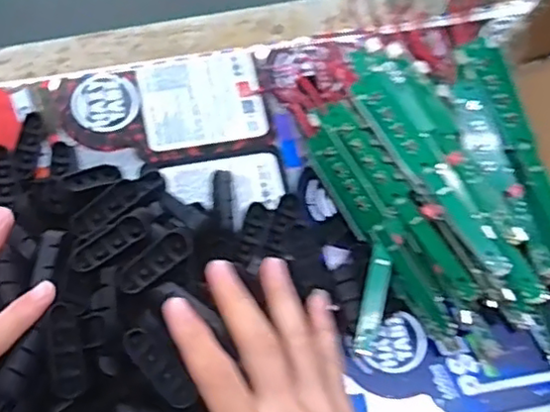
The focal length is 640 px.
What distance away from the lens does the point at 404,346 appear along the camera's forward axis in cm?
39.9

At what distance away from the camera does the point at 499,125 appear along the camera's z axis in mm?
411

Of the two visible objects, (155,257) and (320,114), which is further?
(320,114)

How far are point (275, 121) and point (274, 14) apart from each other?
9.4 cm

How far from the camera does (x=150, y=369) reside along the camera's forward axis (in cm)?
31.6

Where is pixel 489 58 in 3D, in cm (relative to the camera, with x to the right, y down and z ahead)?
(12.4, -8.5, 42.3)

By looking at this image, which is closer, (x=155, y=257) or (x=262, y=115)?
(x=155, y=257)

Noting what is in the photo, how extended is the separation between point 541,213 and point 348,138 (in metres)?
0.123

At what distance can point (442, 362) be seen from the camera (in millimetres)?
400

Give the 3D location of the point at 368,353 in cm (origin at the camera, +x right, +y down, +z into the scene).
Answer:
(5.5, 8.9, 39.0)

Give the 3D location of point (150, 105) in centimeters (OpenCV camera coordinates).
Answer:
(-8.6, -6.8, 43.6)

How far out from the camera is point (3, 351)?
30.1 cm

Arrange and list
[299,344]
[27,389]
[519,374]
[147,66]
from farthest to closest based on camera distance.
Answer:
[147,66], [519,374], [299,344], [27,389]

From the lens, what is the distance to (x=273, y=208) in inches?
16.33

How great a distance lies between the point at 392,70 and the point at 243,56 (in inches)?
4.10

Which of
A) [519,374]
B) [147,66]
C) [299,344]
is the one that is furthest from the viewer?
[147,66]

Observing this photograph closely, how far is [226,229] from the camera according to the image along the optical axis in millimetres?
399

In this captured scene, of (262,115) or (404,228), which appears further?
(262,115)

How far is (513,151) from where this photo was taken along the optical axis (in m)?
0.416

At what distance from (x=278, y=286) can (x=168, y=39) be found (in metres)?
0.217

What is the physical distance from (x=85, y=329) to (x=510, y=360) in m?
0.257

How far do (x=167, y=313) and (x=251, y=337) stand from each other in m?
0.044

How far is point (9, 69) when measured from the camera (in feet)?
1.443
